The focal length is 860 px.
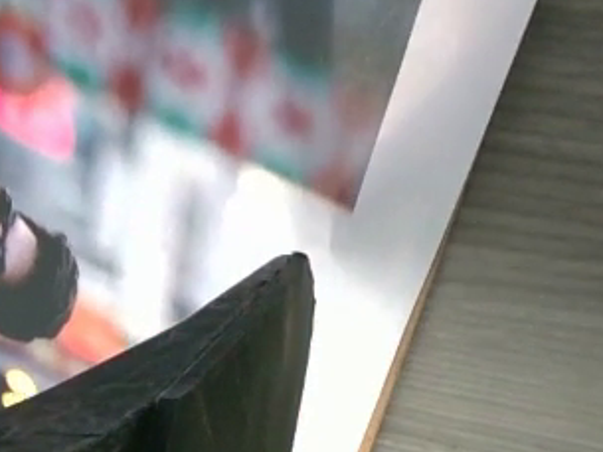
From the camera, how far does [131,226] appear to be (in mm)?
186

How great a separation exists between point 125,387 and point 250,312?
0.028 m

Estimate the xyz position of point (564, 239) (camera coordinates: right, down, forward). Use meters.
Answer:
(0.046, 0.003, 0.144)

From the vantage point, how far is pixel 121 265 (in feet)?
0.632

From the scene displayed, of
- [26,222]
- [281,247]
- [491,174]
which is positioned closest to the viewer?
[491,174]

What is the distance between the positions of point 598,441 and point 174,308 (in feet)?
0.301

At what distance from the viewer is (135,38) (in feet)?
0.536

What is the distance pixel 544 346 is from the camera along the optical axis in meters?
0.156

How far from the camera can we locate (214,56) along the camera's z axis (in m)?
0.158

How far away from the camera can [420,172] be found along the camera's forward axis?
0.149 metres

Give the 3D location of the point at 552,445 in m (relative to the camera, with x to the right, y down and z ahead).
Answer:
(0.050, 0.044, 0.166)

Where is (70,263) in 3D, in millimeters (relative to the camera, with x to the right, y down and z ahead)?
(-48, 8, 199)

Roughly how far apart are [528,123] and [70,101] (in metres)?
0.091

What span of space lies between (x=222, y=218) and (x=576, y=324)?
71 millimetres

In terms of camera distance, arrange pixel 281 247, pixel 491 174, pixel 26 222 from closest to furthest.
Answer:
pixel 491 174 < pixel 281 247 < pixel 26 222

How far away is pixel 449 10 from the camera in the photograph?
13.3cm

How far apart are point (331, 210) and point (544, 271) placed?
41 millimetres

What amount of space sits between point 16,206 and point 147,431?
0.408ft

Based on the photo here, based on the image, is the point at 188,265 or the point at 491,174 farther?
the point at 188,265

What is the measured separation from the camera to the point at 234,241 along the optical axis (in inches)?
6.92

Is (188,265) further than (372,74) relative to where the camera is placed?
Yes

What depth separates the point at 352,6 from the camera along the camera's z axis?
0.462ft

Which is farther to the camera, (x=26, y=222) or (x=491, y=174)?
(x=26, y=222)
